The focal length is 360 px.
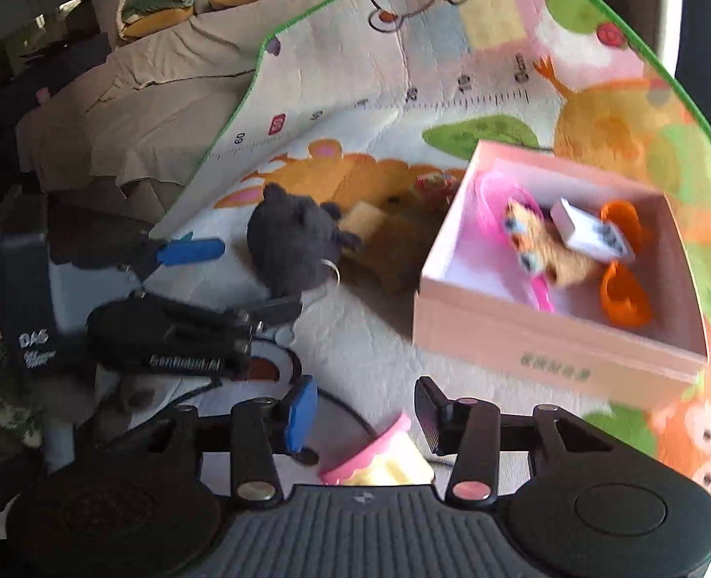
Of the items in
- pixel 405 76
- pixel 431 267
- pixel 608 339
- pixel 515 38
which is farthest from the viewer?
pixel 405 76

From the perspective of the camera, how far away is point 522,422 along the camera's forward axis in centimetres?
8.5

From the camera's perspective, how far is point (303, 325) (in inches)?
10.89

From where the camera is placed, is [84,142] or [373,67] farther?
[84,142]

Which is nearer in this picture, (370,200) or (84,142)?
(370,200)

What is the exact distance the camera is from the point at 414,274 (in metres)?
0.290

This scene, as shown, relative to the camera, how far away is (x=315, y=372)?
0.250 meters

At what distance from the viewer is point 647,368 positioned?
161 millimetres

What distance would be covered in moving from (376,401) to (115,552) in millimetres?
207

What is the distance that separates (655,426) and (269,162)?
0.504m

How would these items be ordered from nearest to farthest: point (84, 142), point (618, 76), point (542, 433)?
1. point (542, 433)
2. point (618, 76)
3. point (84, 142)

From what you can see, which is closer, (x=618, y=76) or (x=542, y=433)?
(x=542, y=433)

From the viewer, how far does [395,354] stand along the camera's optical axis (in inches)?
9.91

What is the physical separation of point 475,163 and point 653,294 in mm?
195

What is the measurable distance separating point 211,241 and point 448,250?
18.4 cm

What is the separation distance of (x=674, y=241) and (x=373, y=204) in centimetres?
29.3

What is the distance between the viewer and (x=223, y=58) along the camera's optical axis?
1.203 meters

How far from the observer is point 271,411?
10.1cm

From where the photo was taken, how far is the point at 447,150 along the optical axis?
43.8 centimetres

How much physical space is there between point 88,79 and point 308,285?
223.2 centimetres

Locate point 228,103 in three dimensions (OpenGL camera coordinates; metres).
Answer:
(-0.371, 0.541, -0.919)

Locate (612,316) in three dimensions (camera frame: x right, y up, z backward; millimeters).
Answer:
(196, -20, -227)

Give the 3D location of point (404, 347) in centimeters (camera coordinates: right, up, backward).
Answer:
(3.4, -4.1, -25.4)
